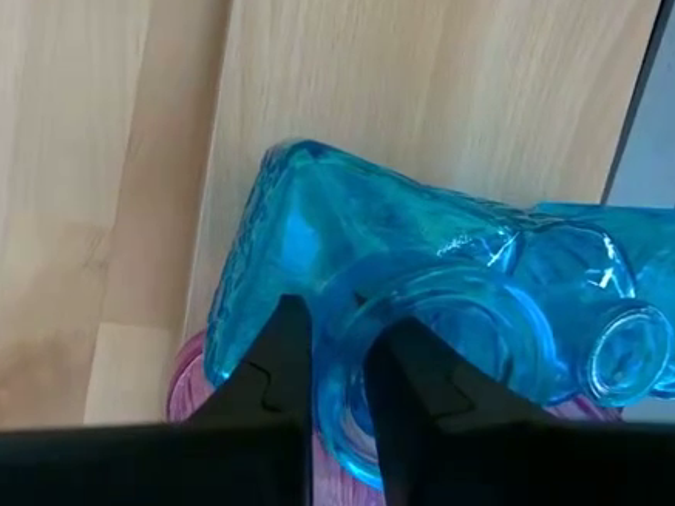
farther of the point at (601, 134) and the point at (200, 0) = point at (601, 134)
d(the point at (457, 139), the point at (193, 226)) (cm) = 13
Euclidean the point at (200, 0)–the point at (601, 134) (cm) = 20
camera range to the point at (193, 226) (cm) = 24
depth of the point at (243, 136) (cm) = 20
